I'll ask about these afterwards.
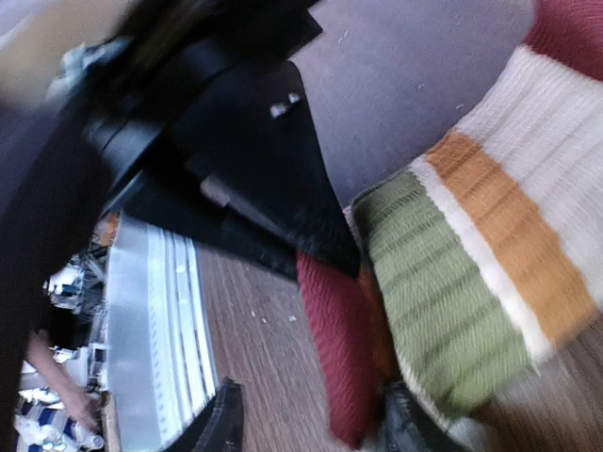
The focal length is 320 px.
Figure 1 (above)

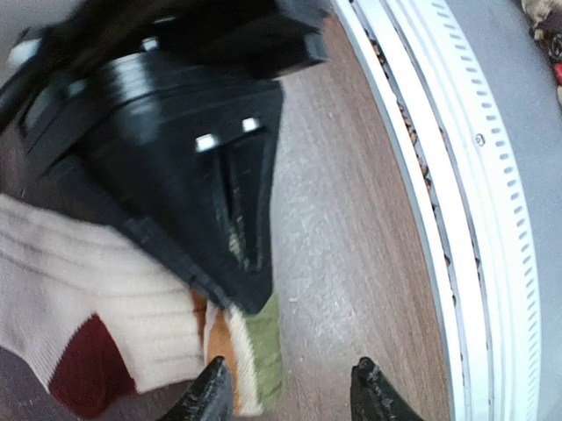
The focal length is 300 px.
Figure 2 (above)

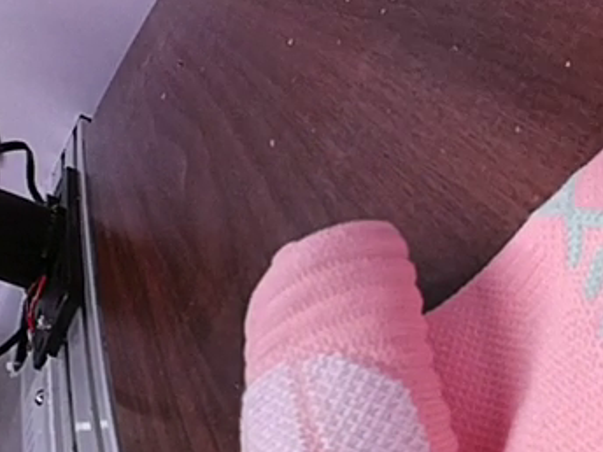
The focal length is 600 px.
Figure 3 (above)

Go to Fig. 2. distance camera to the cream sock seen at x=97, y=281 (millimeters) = 111
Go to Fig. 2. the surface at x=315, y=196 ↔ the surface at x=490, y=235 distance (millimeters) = 139
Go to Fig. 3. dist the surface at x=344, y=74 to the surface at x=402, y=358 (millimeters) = 103
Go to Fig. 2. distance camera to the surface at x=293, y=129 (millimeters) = 147
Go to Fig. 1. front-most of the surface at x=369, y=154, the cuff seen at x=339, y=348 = cuff seen at x=339, y=348
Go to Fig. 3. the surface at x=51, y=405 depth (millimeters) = 294
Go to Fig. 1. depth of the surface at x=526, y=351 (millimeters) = 64
